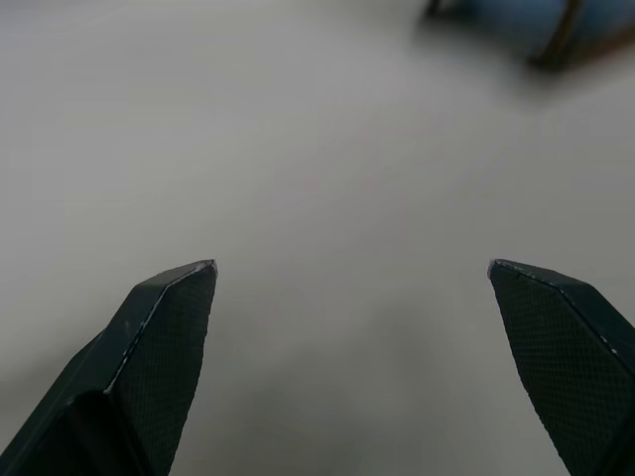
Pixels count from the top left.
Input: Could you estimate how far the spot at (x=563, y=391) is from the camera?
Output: 7.2cm
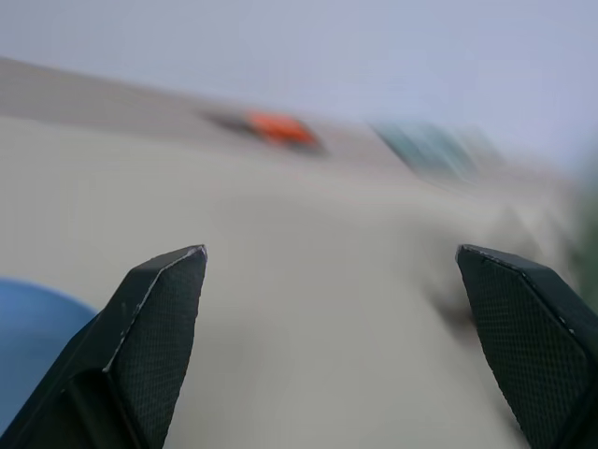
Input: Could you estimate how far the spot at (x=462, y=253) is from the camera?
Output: 10.1cm
